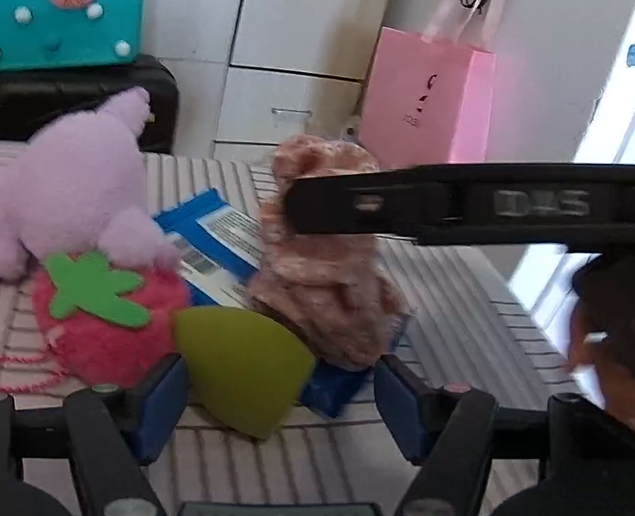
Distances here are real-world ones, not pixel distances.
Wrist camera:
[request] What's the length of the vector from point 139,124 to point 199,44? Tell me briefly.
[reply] Roughly 86.3 cm.
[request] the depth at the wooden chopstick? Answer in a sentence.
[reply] The camera can't see the wooden chopstick from here.
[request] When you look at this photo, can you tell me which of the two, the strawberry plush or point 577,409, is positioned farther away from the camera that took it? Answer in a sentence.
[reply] The strawberry plush is the more distant one.
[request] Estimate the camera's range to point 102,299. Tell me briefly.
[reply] Roughly 16.3 cm from the viewpoint.
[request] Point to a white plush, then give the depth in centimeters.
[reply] I can't answer that: there isn't a white plush in the photo.
